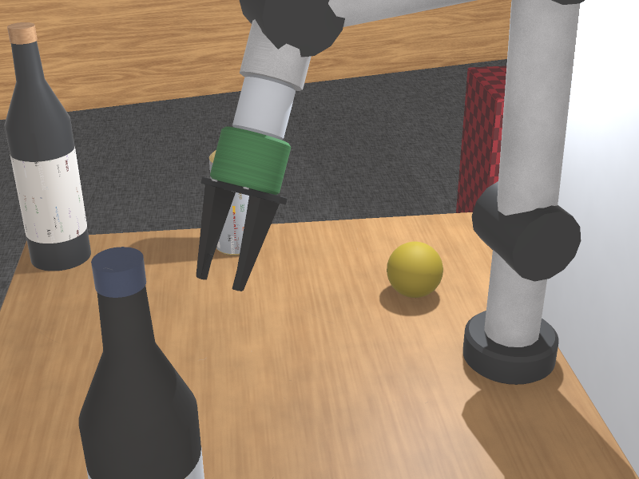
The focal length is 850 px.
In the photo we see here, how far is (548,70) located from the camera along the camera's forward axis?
2.377 feet

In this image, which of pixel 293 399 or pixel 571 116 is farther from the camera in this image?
pixel 571 116

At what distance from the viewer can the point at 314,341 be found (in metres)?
0.937

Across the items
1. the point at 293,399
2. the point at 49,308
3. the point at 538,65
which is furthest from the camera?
the point at 49,308

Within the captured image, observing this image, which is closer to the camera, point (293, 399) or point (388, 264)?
point (293, 399)

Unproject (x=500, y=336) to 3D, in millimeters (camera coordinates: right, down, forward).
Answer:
(185, 99, 867)

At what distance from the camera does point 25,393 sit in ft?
2.821

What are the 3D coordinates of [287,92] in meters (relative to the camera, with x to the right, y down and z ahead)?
(-0.027, -0.126, 0.728)

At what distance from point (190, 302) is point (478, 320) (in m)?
0.337

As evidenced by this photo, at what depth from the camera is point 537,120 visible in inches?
29.41

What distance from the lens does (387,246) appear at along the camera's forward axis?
44.27 inches

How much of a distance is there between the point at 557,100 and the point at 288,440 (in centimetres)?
39.4

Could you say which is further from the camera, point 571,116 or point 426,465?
point 571,116

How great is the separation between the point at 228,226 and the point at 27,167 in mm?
252

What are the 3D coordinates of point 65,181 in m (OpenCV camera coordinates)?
(-0.308, -0.070, 1.027)

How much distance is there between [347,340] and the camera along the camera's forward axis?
938mm

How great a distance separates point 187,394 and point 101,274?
0.357 feet

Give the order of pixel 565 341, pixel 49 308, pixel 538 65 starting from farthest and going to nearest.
pixel 565 341 → pixel 49 308 → pixel 538 65

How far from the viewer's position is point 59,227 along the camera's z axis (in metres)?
1.046

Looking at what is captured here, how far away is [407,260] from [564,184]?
0.232 m

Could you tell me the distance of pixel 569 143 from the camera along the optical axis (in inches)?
40.23

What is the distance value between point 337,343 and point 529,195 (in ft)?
0.909

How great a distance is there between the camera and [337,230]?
116.4cm
